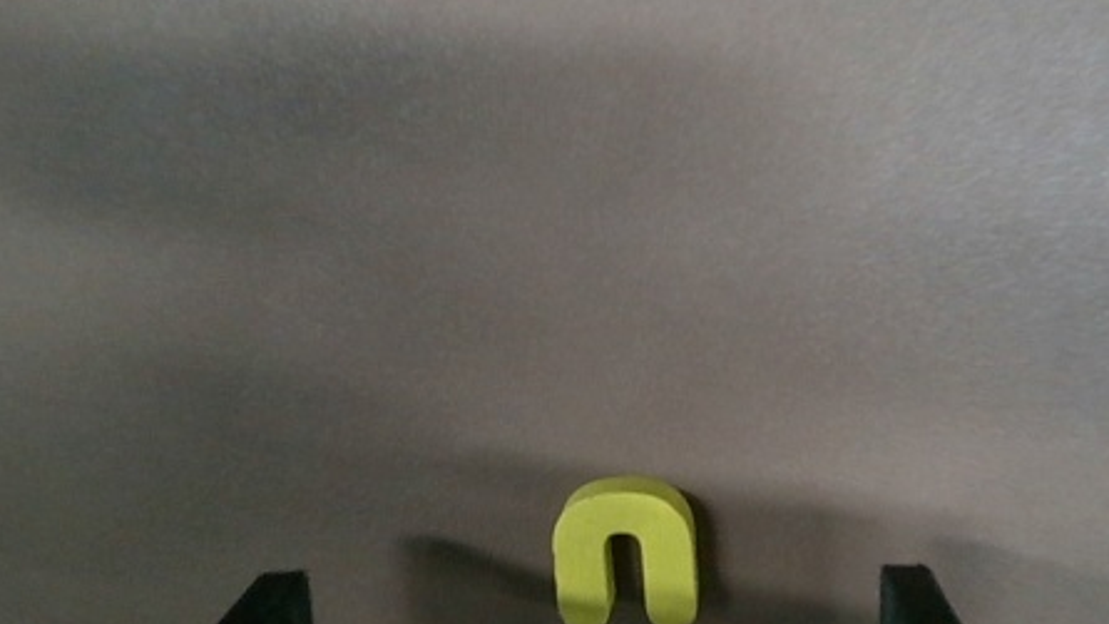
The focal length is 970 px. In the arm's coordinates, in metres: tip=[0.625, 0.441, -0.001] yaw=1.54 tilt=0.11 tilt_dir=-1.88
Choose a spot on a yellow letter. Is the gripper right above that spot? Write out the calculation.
Yellow letter: at (632, 505)
Spot straight below the gripper: (598, 580)
Error right in the picture ≈ 0.008 m
Error up in the picture ≈ 0.016 m
Picture right, in the arm's axes = (cos(yaw), sin(yaw)) = (cos(1.54), sin(1.54)) = (0.031, 1.000)
Picture up, in the arm's axes = (-sin(yaw), cos(yaw)) = (-1.000, 0.031)
Move = error right × picture right + error up × picture up = 0.008 × (0.031, 1.000) + 0.016 × (-1.000, 0.031) = (-0.016, 0.008) m
Target = tip + move = (0.625, 0.441) + (-0.016, 0.008) = (0.609, 0.449) m
Distance to move = √((-0.016)² + 0.008²) = 0.018 m
Lined up (within 0.02 m)? 0.018 < 0.02, so yes
